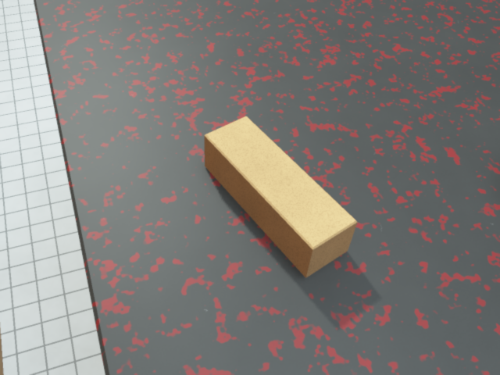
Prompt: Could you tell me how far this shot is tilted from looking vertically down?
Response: 41 degrees.

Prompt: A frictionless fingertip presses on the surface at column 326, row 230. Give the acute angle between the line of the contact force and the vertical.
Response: 0 degrees.

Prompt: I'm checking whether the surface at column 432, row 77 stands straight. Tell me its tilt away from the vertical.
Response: 90 degrees.

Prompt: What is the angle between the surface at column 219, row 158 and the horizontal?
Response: 89 degrees.

